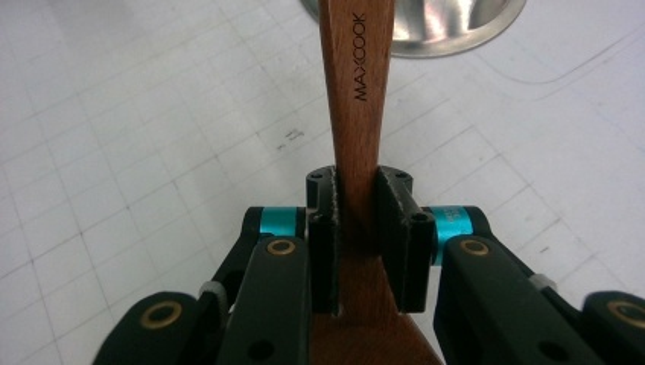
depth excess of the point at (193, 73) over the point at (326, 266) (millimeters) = 114
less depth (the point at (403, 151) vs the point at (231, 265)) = point at (231, 265)
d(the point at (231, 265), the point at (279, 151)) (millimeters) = 102
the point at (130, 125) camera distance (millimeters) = 176
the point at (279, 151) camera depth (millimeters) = 168
